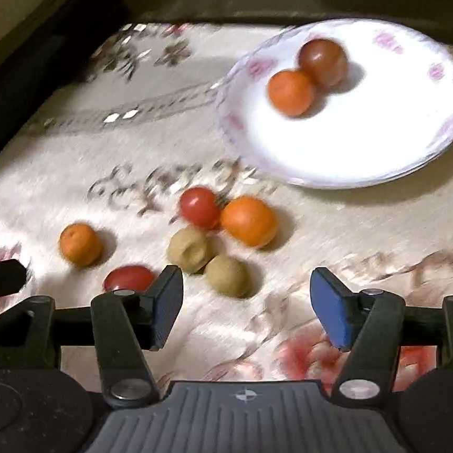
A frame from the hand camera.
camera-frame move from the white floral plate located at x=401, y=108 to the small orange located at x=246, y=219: 11 cm left, 8 cm down and 5 cm back
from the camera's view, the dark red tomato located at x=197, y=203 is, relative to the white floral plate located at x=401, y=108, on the left.
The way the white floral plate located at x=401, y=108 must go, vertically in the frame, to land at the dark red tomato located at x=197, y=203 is down.
